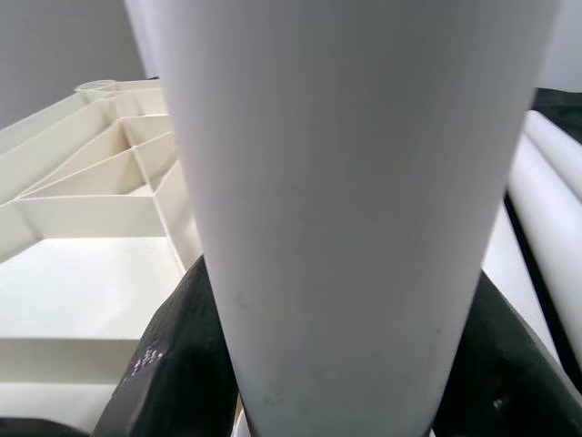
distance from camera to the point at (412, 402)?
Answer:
5.8 cm
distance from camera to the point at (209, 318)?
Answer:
6.2 cm
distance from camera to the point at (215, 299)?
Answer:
6.4 cm
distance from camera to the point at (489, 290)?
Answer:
6.6 cm
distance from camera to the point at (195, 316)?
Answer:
6.1 cm
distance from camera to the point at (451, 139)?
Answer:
4.4 cm
